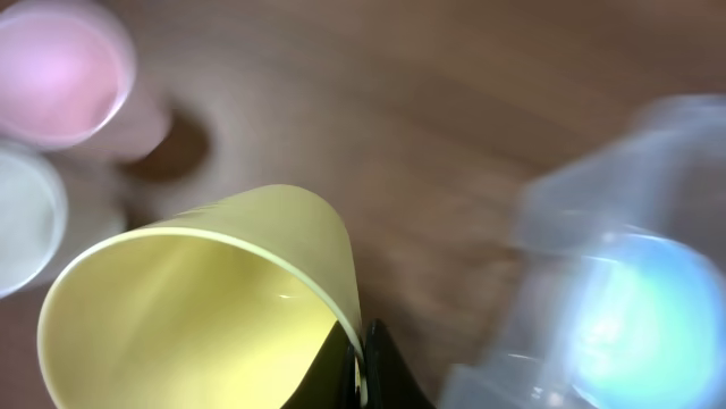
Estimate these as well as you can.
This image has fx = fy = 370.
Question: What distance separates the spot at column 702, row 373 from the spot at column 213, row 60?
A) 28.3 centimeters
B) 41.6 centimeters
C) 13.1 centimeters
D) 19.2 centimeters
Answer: B)

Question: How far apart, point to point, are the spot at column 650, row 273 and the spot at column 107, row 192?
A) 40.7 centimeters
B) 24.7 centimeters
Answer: A)

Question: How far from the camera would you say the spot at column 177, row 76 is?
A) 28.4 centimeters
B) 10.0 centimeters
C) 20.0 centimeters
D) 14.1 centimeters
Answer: A)

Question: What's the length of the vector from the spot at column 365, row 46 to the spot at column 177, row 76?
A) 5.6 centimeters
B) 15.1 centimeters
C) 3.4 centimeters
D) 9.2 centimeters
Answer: B)

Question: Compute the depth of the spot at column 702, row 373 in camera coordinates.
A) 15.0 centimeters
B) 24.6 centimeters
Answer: B)

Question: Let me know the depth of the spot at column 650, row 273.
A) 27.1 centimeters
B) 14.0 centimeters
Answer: A)

